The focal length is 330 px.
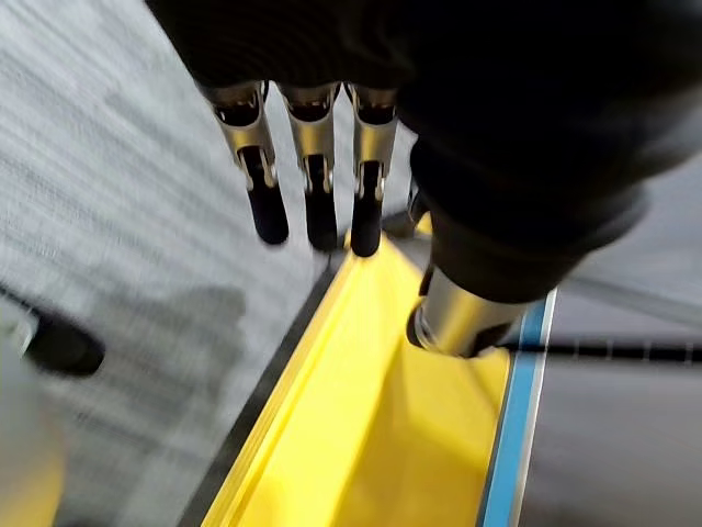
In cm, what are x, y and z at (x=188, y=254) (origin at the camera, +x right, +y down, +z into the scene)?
(-26.9, -2.9, 51.5)

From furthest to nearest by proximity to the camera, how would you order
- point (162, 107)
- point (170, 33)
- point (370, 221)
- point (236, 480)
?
point (162, 107) → point (236, 480) → point (370, 221) → point (170, 33)

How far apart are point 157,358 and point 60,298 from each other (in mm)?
153

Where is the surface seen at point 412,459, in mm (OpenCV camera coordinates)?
(81, 295, 527)

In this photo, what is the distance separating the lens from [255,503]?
38.0 cm

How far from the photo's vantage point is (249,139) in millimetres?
124

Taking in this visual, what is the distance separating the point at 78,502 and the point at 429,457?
500mm

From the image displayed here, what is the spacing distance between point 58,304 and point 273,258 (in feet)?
1.04

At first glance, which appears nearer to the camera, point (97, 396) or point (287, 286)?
point (97, 396)

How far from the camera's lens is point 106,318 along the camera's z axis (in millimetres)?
484

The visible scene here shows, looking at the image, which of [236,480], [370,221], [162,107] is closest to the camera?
[370,221]

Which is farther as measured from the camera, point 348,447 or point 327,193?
point 348,447

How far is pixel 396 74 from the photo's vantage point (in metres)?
0.06

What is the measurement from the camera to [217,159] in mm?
572

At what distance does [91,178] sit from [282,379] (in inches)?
15.58

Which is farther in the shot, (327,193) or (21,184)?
(21,184)

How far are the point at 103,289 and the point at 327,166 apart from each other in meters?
0.46

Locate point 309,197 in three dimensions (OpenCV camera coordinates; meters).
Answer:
(-0.025, -0.036, 0.158)

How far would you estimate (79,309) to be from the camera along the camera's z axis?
434 millimetres

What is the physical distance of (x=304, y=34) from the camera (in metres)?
0.05

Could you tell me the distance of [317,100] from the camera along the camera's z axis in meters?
0.10

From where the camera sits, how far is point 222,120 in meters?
0.12

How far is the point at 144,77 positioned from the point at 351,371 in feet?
1.84
